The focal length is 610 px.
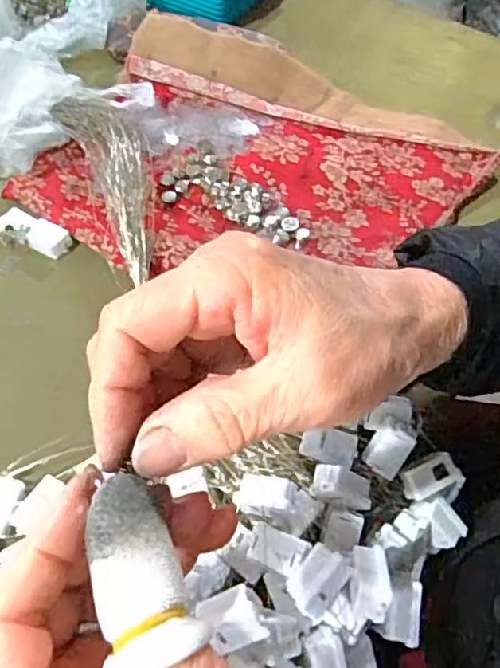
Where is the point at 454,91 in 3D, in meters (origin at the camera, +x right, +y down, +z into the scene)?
(0.165, -0.197, 0.469)

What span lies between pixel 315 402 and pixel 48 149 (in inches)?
13.47

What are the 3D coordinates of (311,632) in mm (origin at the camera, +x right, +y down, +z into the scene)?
(26, 123, 275)

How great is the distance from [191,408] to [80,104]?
318 mm

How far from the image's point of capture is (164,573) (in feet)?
0.56

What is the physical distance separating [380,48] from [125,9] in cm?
22.6

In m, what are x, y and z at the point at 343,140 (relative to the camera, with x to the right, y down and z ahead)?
(0.068, -0.141, 0.425)

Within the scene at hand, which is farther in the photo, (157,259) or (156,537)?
(157,259)

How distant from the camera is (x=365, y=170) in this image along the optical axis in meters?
0.41

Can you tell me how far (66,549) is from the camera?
7.13 inches

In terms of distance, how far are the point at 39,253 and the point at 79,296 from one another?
0.05 meters

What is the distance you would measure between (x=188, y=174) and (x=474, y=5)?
1.40 m

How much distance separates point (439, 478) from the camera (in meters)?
0.31

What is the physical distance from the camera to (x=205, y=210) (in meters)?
0.40

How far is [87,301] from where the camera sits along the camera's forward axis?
373mm

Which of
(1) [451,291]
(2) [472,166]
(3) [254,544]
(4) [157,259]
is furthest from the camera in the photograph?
(2) [472,166]

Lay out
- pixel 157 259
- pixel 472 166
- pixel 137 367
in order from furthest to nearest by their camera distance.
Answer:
pixel 472 166, pixel 157 259, pixel 137 367

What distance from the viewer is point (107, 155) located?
15.20 inches

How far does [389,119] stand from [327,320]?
304 mm

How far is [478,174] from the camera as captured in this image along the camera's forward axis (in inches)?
16.17

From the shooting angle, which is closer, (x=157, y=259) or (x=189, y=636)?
(x=189, y=636)

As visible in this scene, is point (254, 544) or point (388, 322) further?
point (254, 544)

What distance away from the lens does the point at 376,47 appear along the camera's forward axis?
0.51 metres
